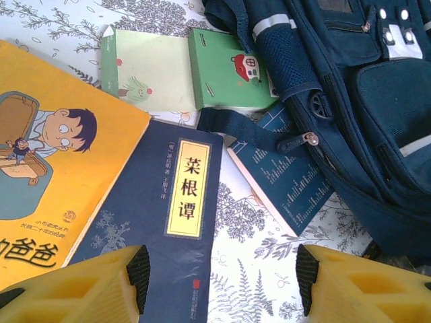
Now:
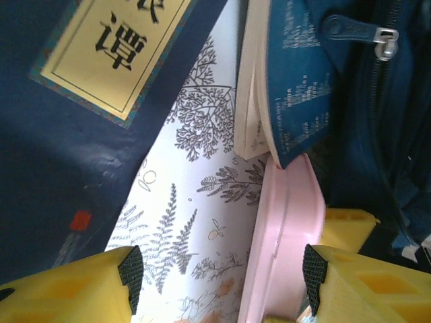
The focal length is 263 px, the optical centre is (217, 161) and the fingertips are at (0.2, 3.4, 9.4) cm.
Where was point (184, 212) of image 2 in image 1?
[252, 273]
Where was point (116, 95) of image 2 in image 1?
[192, 228]
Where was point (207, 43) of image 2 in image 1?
[222, 186]
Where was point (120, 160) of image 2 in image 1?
[202, 253]
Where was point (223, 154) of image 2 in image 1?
[260, 232]
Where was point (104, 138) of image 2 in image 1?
[193, 247]
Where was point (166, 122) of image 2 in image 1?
[219, 229]
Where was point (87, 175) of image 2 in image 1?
[192, 264]
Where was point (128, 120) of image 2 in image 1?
[200, 236]
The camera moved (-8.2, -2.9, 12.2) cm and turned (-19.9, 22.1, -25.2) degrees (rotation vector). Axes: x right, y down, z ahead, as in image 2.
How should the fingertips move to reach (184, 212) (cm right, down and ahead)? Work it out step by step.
Same point in image 1: (252, 273)
Lens distortion: small
Without the rotation = (252, 273) rotated by (19.9, -22.1, 25.2) degrees = (122, 162)
Shift in x = 122 − 184 = -62 px
Pixels from centre = 122 − 217 = -95 px
Depth = (focal length × move right − pixels from centre × move ahead) / shift = (263 × (-8.2) − (-95) × 12.2) / (-62) = (-2156.6 − (-1159)) / (-62) = -997.6 / (-62) = 16.1 cm
Right of the camera = (x − centre x) × depth / focal length = (184 − 217) × 16.1 / 263 = -2.0 cm
Down from the camera = (y − centre y) × depth / focal length = (212 − 161) × 16.1 / 263 = 3.1 cm
Offset = (right, down, depth) − fingertips = (-2.0, 3.1, 16.1) − (0.2, 3.4, 9.4) = (-2.2, -0.3, 6.7) cm
Would closing now pinch that exact spot? no
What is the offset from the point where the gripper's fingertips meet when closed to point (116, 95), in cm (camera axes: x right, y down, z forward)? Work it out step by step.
Same point in image 1: (192, 228)
Lens distortion: small
Without the rotation = (192, 228) rotated by (19.9, -22.1, 25.2) degrees = (74, 96)
Shift in x = 74 − 116 = -42 px
Pixels from centre = 74 − 217 = -143 px
Depth = (focal length × move right − pixels from centre × move ahead) / shift = (263 × (-8.2) − (-143) × 12.2) / (-42) = (-2156.6 − (-1744.6)) / (-42) = -412 / (-42) = 9.8 cm
Right of the camera = (x − centre x) × depth / focal length = (116 − 217) × 9.8 / 263 = -3.8 cm
Down from the camera = (y − centre y) × depth / focal length = (95 − 161) × 9.8 / 263 = -2.5 cm
Offset = (right, down, depth) − fingertips = (-3.8, -2.5, 9.8) − (0.2, 3.4, 9.4) = (-4.0, -5.9, 0.4) cm
Would closing now pinch that exact spot? no
